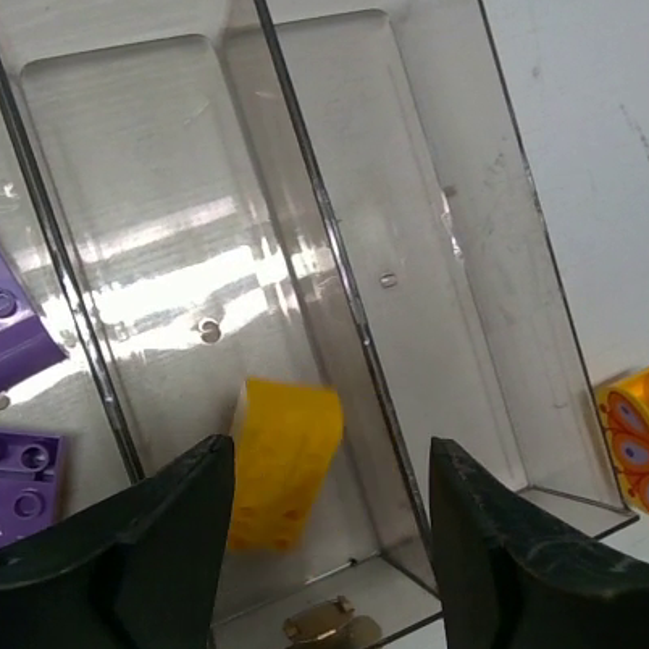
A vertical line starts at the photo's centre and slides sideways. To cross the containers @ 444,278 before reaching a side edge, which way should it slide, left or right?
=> right
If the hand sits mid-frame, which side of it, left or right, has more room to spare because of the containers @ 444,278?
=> left
